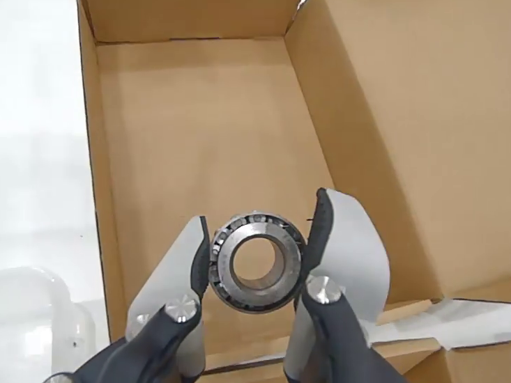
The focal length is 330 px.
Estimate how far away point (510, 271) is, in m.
0.218
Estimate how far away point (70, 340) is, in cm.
23.6
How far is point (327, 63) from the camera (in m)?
0.300
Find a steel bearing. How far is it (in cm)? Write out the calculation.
Pixel: (263, 294)
Endpoints: (251, 312), (261, 212)
Size in the image = √((261 − 251)² + (312 − 212)²) = 100 px
Real size ≈ 3.6 cm
Distance from the camera = focal length × real size / size in the image = 330 × 3.6 / 100 = 11.9 cm
